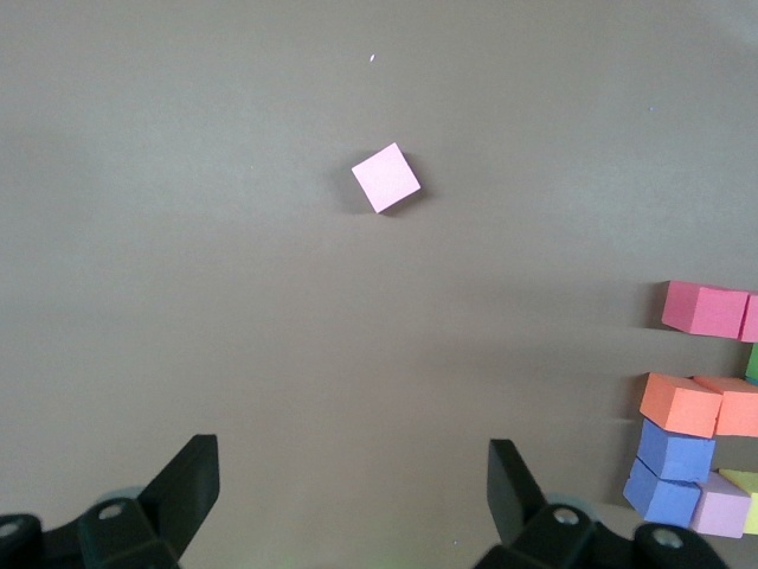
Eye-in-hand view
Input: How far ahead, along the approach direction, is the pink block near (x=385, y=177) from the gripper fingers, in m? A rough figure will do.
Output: 0.39 meters
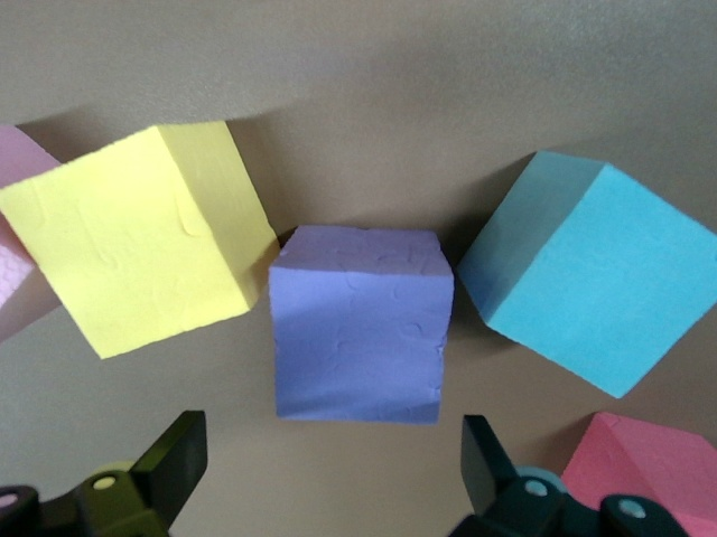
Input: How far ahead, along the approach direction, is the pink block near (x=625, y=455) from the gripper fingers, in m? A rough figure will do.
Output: 0.03 meters
